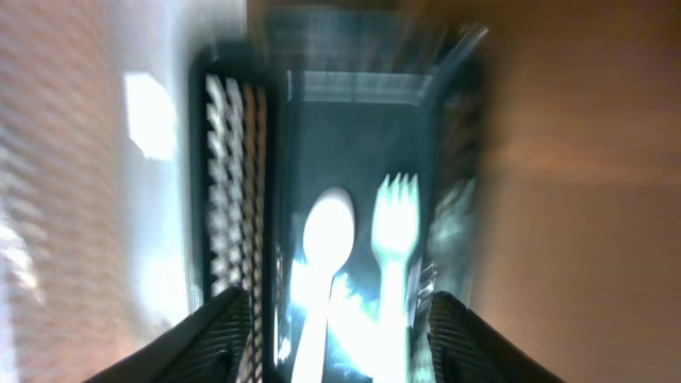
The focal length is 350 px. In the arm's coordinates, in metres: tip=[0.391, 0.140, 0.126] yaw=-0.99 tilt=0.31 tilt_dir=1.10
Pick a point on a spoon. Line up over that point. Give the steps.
Spoon: pixel (330, 225)
Spot straight below the gripper: (370, 210)
Error right in the image ≈ -0.027 m
Error up in the image ≈ -0.011 m
Image right, in the arm's axes = (cos(yaw), sin(yaw)) = (cos(-0.99), sin(-0.99)) = (0.549, -0.836)
Image up, in the arm's axes = (-sin(yaw), cos(yaw)) = (0.836, 0.549)
Move = error right × image right + error up × image up = -0.027 × (0.549, -0.836) + (-0.011) × (0.836, 0.549) = (-0.024, 0.017) m
New position = tip + move = (0.391, 0.140) + (-0.024, 0.017) = (0.367, 0.157) m
Length of the move = √((-0.024)² + 0.017²) = 0.029 m
Already lined up (within 0.02 m)? 0.029 ≥ 0.02, so no
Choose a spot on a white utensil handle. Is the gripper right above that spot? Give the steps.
White utensil handle: pixel (394, 330)
Spot straight below the gripper: (370, 210)
Error right in the image ≈ 0.018 m
Error up in the image ≈ -0.086 m
Image right, in the arm's axes = (cos(yaw), sin(yaw)) = (cos(-0.99), sin(-0.99)) = (0.549, -0.836)
Image up, in the arm's axes = (-sin(yaw), cos(yaw)) = (0.836, 0.549)
Move = error right × image right + error up × image up = 0.018 × (0.549, -0.836) + (-0.086) × (0.836, 0.549) = (-0.062, -0.062) m
New position = tip + move = (0.391, 0.140) + (-0.062, -0.062) = (0.329, 0.078) m
Length of the move = √((-0.062)² + (-0.062)²) = 0.088 m
Lined up (within 0.02 m)? 0.088 ≥ 0.02, so no
